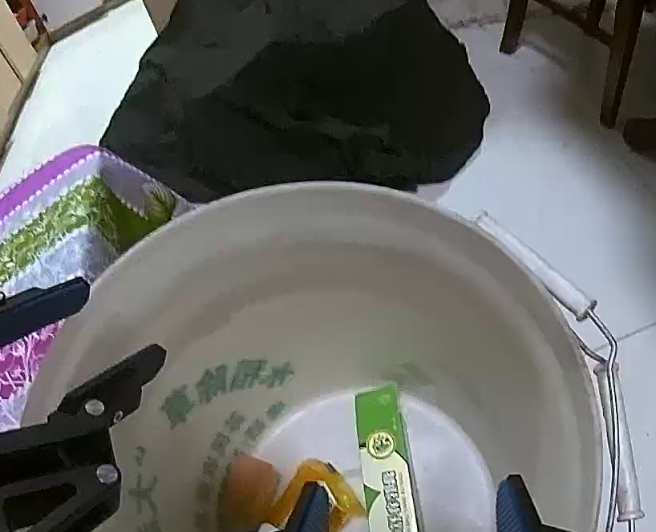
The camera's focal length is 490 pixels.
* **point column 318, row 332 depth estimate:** 31.5 cm
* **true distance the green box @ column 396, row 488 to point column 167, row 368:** 17.2 cm
